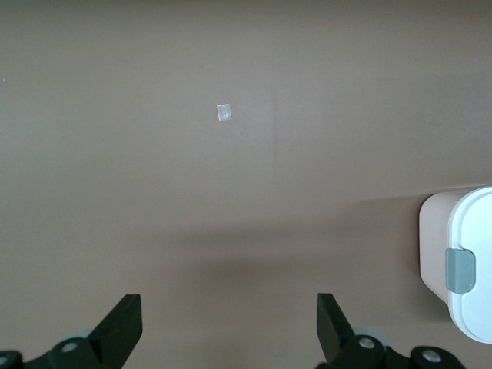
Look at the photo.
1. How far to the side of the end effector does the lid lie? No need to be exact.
13 in right
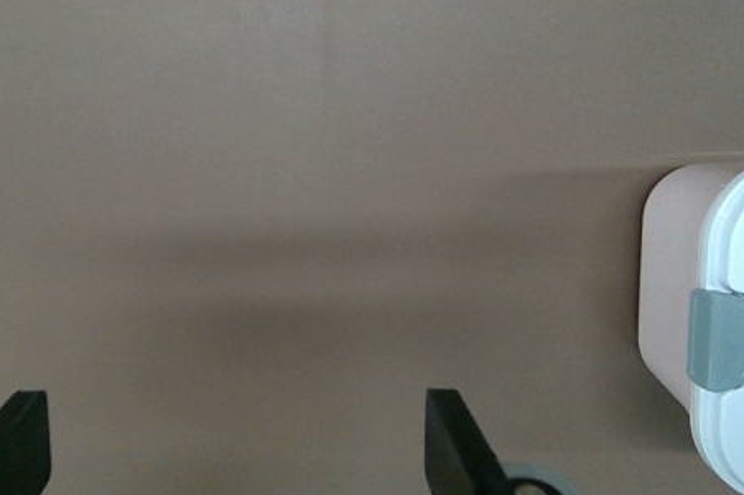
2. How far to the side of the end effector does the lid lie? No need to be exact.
12 in right
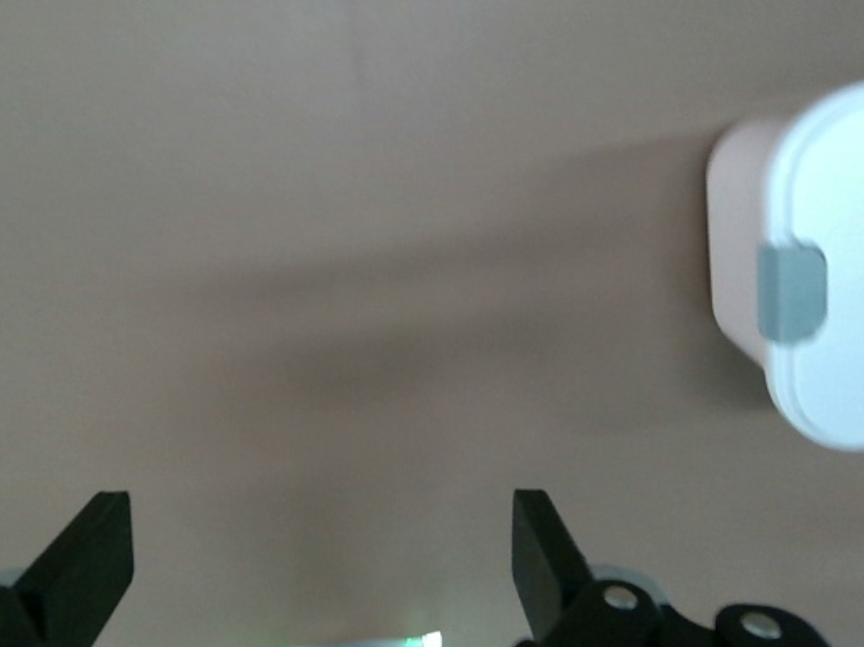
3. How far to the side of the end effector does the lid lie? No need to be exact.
12 in right
